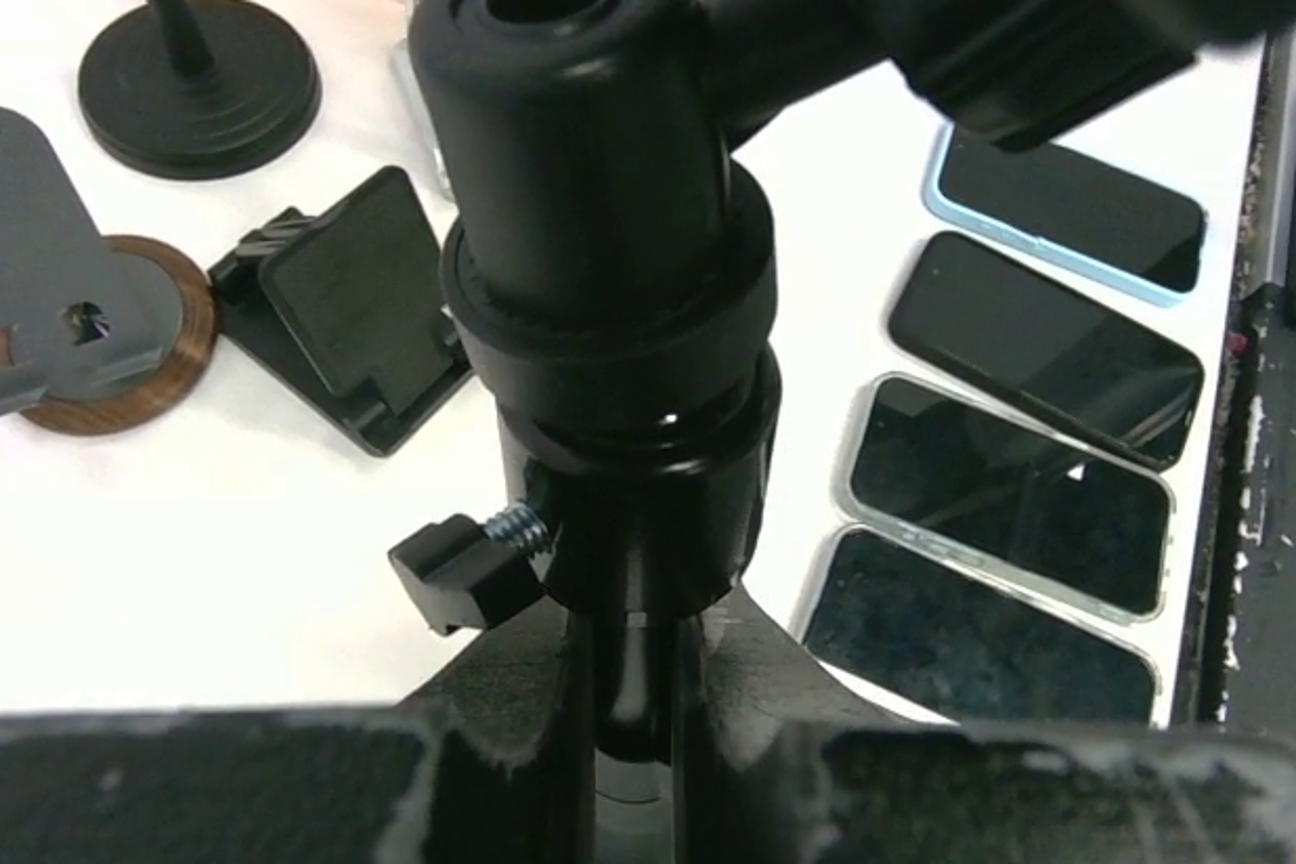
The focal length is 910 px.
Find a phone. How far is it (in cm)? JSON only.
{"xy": [1104, 380], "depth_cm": 43.7}
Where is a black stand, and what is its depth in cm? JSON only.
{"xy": [202, 87], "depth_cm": 43.8}
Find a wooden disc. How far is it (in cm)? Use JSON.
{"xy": [84, 418], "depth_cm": 36.8}
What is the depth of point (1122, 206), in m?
0.486
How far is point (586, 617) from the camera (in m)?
0.101
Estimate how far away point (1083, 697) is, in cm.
36.8
